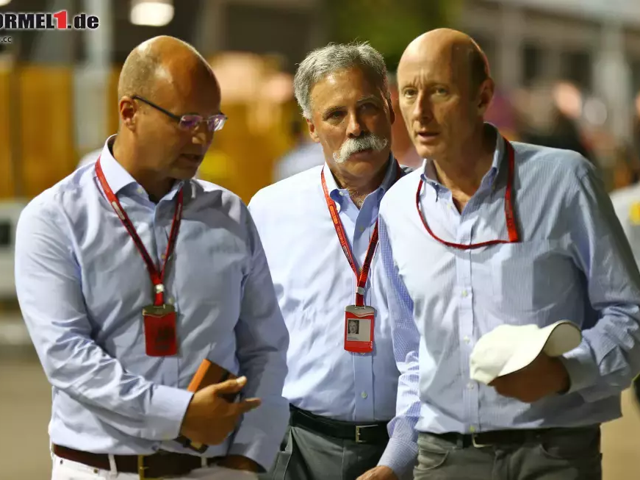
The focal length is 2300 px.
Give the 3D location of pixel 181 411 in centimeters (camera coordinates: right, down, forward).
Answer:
(-29, 35, 474)

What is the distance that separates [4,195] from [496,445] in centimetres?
1525

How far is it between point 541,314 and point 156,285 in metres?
0.85

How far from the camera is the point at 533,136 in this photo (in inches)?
580

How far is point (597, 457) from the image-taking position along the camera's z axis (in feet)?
17.4

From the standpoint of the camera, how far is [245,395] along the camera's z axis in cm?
516

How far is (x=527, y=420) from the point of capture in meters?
5.13

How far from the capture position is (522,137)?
18137 mm

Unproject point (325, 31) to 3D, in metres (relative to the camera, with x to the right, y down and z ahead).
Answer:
(0.08, -3.38, 37.44)

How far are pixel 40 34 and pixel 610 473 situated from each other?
43.1 ft

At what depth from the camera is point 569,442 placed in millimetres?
5163

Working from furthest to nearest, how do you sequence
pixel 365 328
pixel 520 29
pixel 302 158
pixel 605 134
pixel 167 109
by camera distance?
pixel 520 29 → pixel 605 134 → pixel 302 158 → pixel 365 328 → pixel 167 109

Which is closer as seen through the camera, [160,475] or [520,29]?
[160,475]

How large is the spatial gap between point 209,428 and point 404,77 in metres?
0.98

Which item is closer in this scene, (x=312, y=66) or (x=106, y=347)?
(x=106, y=347)

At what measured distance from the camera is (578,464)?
17.0 ft

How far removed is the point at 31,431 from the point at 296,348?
8.09 metres

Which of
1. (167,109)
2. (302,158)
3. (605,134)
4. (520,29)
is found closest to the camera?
(167,109)

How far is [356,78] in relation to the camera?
6133 mm

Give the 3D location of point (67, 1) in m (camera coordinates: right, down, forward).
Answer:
(-1.91, -1.81, 17.47)

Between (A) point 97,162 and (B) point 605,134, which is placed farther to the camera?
(B) point 605,134

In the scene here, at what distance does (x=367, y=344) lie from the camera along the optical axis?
625cm

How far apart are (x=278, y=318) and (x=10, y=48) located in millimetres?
14830
